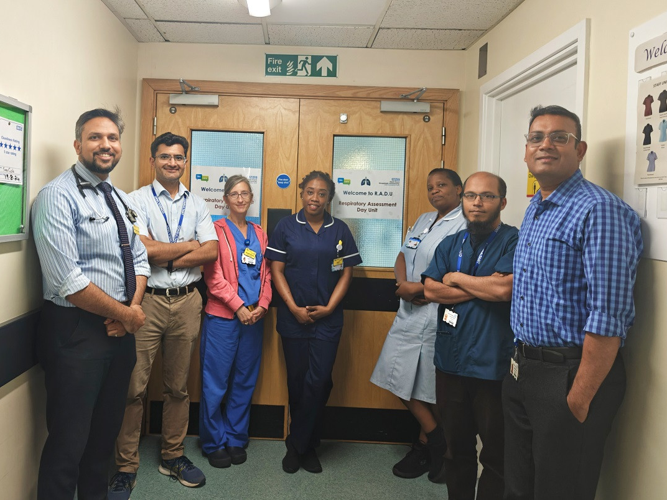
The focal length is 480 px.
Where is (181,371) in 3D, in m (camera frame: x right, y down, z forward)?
(-0.86, 0.69, 2.71)

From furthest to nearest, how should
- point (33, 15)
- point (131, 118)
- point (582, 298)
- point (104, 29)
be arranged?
point (131, 118)
point (104, 29)
point (33, 15)
point (582, 298)

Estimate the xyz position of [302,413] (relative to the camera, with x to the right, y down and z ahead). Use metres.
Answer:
(-0.18, 0.97, 2.83)

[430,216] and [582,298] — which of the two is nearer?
[582,298]

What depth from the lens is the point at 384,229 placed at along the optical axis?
3.29 m

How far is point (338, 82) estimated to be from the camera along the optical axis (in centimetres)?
325

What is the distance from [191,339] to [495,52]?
2.45m

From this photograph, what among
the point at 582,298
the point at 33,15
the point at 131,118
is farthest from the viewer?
the point at 131,118

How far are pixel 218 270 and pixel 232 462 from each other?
3.81 ft

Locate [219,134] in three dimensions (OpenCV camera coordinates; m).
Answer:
(-0.78, -0.79, 3.25)

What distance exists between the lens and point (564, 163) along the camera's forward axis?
1658mm

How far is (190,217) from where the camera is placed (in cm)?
267

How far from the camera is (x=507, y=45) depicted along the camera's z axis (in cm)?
269

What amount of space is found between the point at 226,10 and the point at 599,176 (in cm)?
212

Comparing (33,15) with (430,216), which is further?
(430,216)

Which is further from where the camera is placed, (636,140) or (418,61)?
(418,61)

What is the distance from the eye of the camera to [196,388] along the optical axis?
324 cm

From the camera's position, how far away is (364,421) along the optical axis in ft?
10.7

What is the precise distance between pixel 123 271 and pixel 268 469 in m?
1.51

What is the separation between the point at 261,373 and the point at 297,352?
1.79 ft

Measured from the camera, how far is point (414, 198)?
326 cm

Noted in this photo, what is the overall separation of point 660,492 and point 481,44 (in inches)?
101

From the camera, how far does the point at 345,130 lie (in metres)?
3.26
